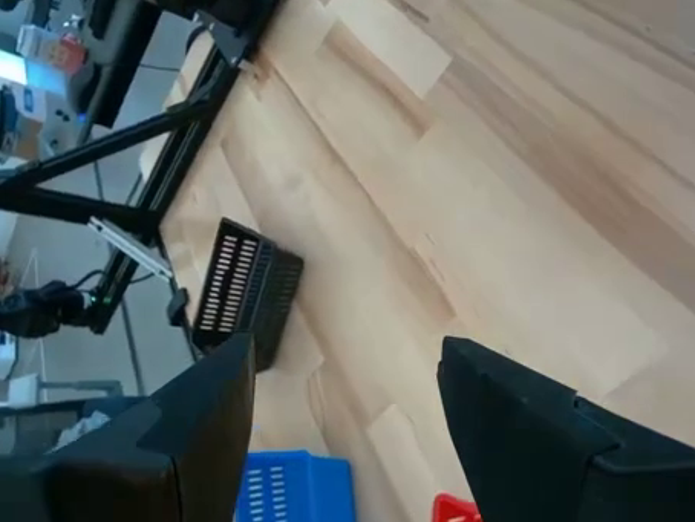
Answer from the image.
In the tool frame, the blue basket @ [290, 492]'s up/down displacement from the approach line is 32.5 centimeters down.
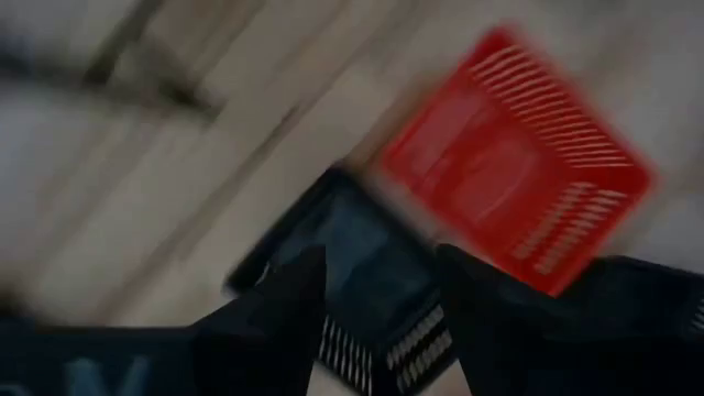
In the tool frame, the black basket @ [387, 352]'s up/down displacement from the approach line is 16.7 centimeters down.
